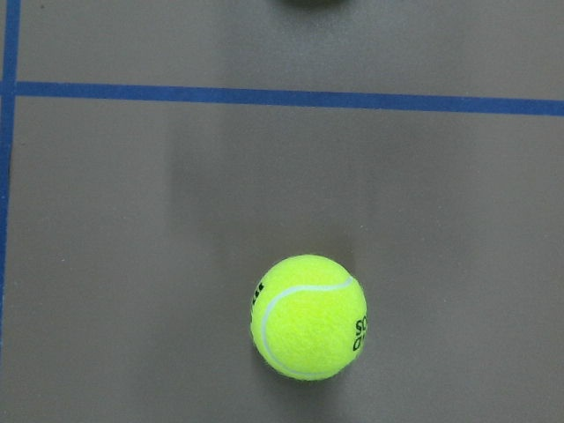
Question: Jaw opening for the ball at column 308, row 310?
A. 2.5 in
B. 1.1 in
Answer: A

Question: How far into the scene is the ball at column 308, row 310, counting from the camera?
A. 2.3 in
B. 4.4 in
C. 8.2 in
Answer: C

